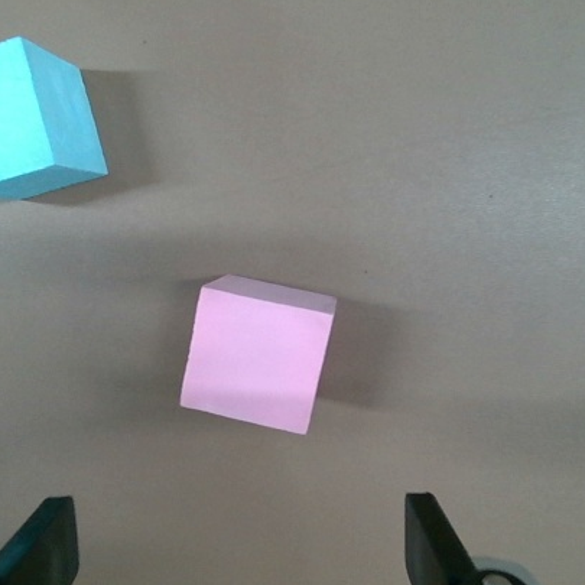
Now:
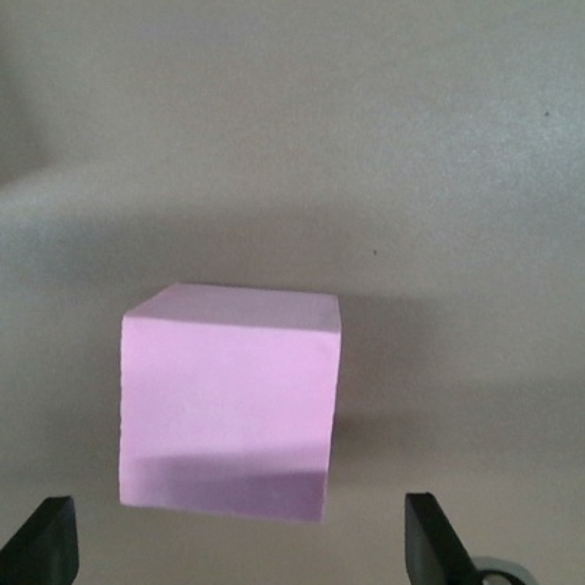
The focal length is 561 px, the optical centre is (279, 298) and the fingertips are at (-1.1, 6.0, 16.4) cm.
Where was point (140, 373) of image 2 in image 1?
[206, 324]
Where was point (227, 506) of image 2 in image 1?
[244, 414]
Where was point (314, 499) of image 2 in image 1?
[302, 417]
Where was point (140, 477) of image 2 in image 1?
[195, 390]
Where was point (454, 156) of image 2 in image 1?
[426, 215]
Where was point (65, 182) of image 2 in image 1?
[164, 196]
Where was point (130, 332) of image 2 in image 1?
[204, 297]
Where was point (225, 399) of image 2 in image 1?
[256, 347]
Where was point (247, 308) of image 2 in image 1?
[276, 295]
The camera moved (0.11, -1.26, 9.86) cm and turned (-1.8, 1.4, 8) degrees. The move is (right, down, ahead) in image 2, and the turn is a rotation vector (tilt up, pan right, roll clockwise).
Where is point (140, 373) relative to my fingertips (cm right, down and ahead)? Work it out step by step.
Same point in image 1: (206, 324)
Lens distortion: small
Without the rotation = (206, 324) rotated by (1.8, -1.4, -8) degrees = (195, 317)
Parallax in y = 317 - 373 = -56 px
Pixels from centre = 317 - 298 = 19 px
Depth = (focal length · move down - pixels from centre · move ahead) / parallax = (561 · (-1.26) - 19 · 9.86) / (-56) = (-706.86 - 187.34) / (-56) = -894.2 / (-56) = 16.0 cm
Right of the camera = (x - centre x) · depth / focal length = (140 - 279) · 16.0 / 561 = -4.0 cm
Down from the camera = (y - centre y) · depth / focal length = (373 - 298) · 16.0 / 561 = 2.1 cm
Offset = (right, down, depth) - fingertips = (-4.0, 2.1, 16.0) - (-1.1, 6.0, 16.4) = (-2.9, -3.9, -0.4) cm
Between the fingers? no
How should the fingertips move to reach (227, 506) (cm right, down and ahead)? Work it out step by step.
Same point in image 1: (244, 414)
Lens distortion: small
Without the rotation = (244, 414) rotated by (1.8, -1.4, -8) degrees = (246, 401)
Parallax in y = 401 - 506 = -105 px
Pixels from centre = 401 - 298 = 103 px
Depth = (focal length · move down - pixels from centre · move ahead) / parallax = (561 · (-1.26) - 103 · 9.86) / (-105) = (-706.86 - 1015.58) / (-105) = -1722.44 / (-105) = 16.4 cm
Right of the camera = (x - centre x) · depth / focal length = (227 - 279) · 16.4 / 561 = -1.5 cm
Down from the camera = (y - centre y) · depth / focal length = (506 - 298) · 16.4 / 561 = 6.1 cm
Offset = (right, down, depth) - fingertips = (-1.5, 6.1, 16.4) - (-1.1, 6.0, 16.4) = (-0.4, 0.1, 0.0) cm
Between the fingers? yes
